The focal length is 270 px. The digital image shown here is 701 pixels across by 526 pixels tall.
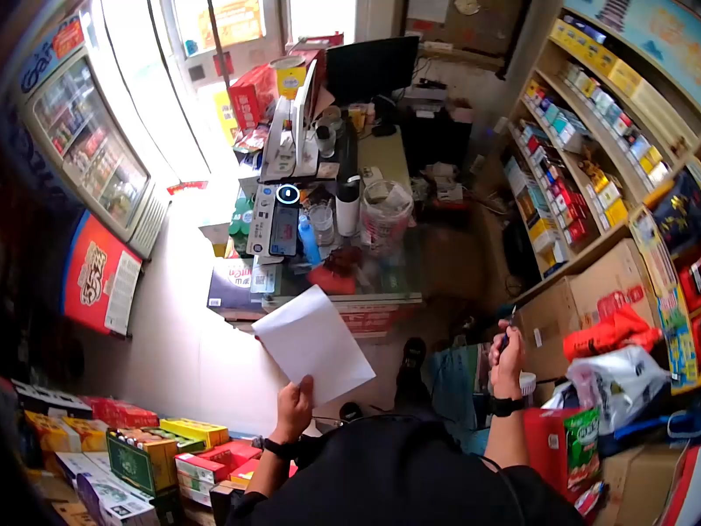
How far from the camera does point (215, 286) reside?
3.545ft

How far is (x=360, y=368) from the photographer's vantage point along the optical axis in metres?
0.480

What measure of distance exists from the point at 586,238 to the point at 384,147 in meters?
0.889

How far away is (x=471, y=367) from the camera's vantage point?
990 mm

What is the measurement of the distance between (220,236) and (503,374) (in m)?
1.477

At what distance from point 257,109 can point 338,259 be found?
37.29 inches

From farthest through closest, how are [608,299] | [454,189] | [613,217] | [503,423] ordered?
[454,189] → [613,217] → [608,299] → [503,423]

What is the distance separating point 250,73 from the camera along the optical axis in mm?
1043

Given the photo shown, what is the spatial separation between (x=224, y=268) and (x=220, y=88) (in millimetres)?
1206

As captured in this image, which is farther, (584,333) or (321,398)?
(584,333)

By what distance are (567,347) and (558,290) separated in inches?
9.73

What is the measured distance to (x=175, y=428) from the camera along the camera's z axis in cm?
93.3

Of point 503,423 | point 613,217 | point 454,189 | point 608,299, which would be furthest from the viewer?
point 454,189

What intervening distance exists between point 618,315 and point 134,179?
2958 mm

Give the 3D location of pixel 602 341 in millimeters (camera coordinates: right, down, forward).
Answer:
(654, 213, 452)

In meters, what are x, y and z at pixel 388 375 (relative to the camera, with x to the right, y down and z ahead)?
(0.210, 0.659, 1.469)

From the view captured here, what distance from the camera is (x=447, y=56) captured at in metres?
1.065

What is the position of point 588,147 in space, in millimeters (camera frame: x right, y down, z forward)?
(865, -438, 633)

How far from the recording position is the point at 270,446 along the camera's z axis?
0.406 m

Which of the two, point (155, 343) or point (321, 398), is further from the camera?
point (155, 343)

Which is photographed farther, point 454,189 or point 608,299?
point 454,189

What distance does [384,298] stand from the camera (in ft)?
2.787

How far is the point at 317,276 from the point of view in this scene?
874 mm
